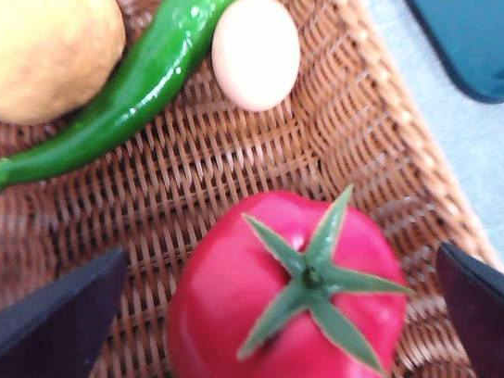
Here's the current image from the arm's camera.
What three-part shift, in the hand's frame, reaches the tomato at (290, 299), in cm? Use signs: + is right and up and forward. +0.1, -1.2, -0.4
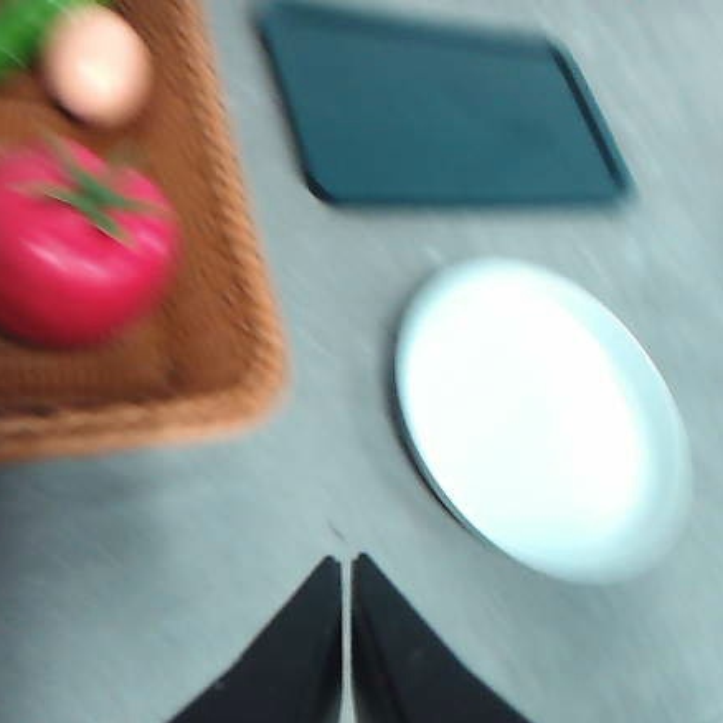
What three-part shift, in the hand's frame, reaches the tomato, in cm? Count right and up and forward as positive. -10.3, +2.9, +16.5
